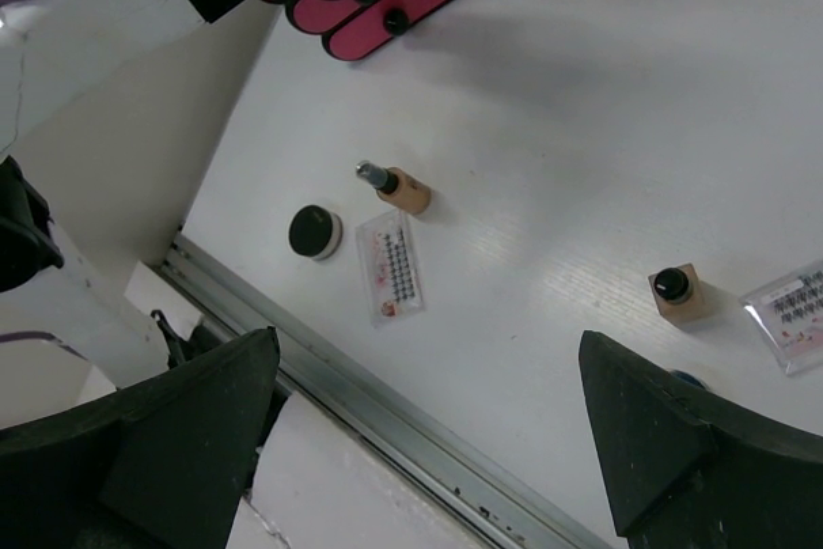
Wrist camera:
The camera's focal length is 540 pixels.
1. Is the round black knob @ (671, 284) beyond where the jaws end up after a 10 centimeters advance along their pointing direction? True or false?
True.
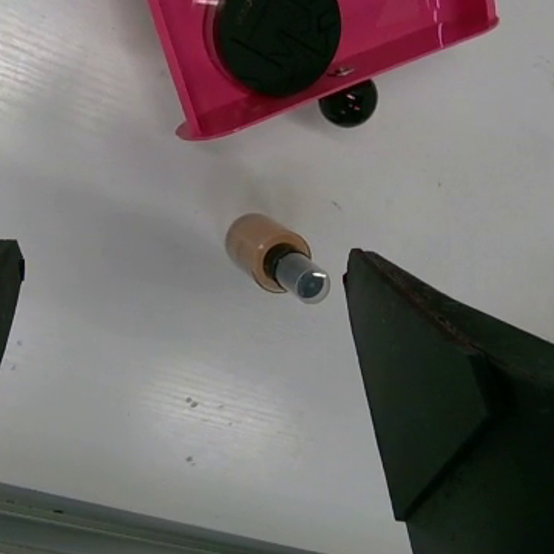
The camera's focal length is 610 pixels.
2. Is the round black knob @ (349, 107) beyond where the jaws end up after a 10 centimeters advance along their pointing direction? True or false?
True.
